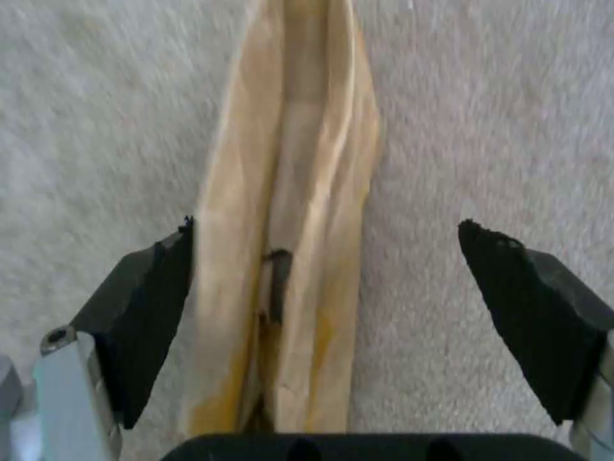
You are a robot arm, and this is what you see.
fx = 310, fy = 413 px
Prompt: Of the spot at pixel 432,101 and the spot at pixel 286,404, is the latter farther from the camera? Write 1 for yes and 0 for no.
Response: 0

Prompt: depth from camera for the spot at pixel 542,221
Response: 174 mm

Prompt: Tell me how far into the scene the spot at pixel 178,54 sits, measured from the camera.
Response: 155 mm

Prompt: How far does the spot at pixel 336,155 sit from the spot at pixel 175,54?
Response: 96 mm

